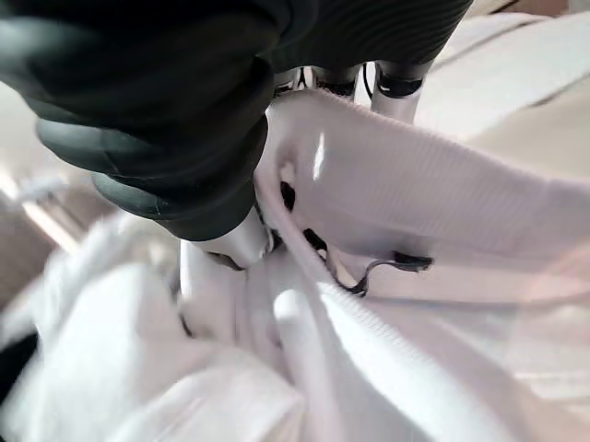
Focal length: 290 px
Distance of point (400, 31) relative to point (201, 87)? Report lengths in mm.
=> 58 millimeters
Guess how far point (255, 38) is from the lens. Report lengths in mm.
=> 53 millimeters
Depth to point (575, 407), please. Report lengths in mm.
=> 106 millimeters
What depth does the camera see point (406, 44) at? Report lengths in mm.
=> 82 millimeters
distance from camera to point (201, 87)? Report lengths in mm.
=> 54 millimeters
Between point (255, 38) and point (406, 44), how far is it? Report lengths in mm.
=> 52 millimeters
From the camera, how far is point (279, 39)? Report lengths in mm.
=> 61 millimeters
